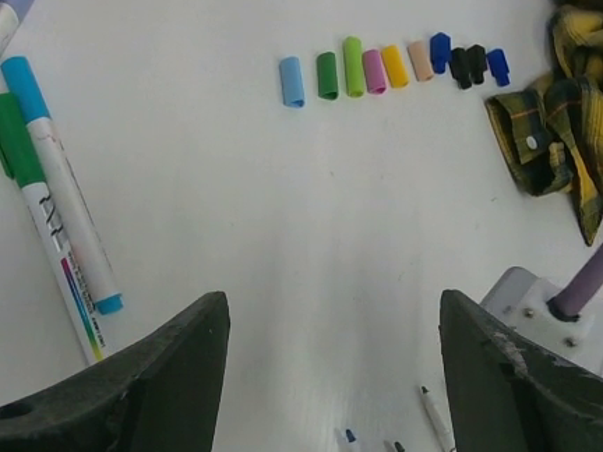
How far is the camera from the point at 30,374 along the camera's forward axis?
0.232 metres

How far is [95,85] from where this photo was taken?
278mm

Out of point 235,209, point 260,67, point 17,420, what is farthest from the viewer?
point 260,67

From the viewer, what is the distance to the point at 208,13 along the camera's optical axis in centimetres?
32.7

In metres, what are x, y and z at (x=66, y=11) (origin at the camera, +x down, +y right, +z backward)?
(-0.107, -0.117, -0.279)

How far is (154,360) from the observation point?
9.7cm

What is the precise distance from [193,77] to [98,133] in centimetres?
6.6

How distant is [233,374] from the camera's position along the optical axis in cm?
28.0

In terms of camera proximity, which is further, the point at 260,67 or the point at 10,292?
the point at 260,67

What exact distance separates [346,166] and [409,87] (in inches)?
4.06

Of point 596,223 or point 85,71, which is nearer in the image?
point 85,71

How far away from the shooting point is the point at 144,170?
11.07 inches

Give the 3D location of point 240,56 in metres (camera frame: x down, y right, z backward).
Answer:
(-0.102, -0.036, -0.332)

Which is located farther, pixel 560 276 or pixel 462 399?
pixel 560 276

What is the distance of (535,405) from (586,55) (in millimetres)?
558

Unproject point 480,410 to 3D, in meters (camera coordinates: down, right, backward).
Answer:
(0.036, 0.034, -0.102)

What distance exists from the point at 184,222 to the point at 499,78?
337 mm

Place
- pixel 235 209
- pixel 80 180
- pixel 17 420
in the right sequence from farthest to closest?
pixel 235 209, pixel 80 180, pixel 17 420

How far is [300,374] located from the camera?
0.301 m

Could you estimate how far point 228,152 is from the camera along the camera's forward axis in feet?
1.020

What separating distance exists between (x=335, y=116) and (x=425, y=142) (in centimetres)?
8.5

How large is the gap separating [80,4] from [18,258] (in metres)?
0.134

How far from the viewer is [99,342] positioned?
0.243 m
